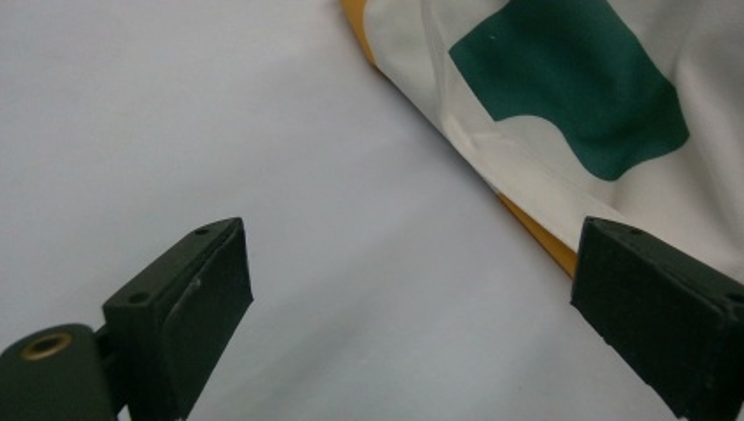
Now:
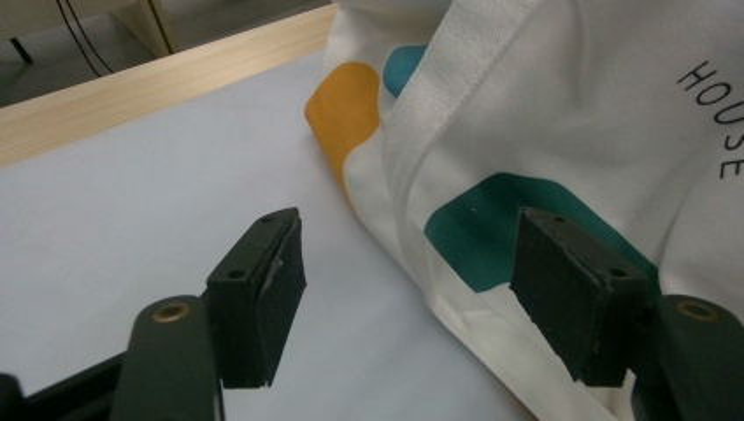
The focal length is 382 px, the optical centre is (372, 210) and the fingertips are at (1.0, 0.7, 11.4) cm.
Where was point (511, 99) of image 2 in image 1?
out of view
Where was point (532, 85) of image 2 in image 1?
out of view
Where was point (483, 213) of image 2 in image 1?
[504, 40]
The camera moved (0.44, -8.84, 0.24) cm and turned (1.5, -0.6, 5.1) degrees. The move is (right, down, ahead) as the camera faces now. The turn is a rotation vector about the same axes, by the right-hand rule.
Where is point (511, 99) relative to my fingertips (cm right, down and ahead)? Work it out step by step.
In image 1: out of view, so can't triangulate
Depth by eye ≈ 15.4 cm
Right of the camera = (x - centre x) * depth / focal length = (511 - 372) * 15.4 / 382 = 5.6 cm
Down from the camera = (y - centre y) * depth / focal length = (99 - 210) * 15.4 / 382 = -4.5 cm
Offset = (right, down, depth) - fingertips = (5.6, -4.5, 15.4) - (1.0, 0.7, 11.4) = (4.6, -5.2, 4.0) cm
Between the fingers? no
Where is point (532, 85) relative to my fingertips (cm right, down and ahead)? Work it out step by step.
In image 1: out of view, so can't triangulate
Depth by eye ≈ 14.8 cm
Right of the camera = (x - centre x) * depth / focal length = (532 - 372) * 14.8 / 382 = 6.2 cm
Down from the camera = (y - centre y) * depth / focal length = (85 - 210) * 14.8 / 382 = -4.8 cm
Offset = (right, down, depth) - fingertips = (6.2, -4.8, 14.8) - (1.0, 0.7, 11.4) = (5.2, -5.5, 3.4) cm
Between the fingers? no
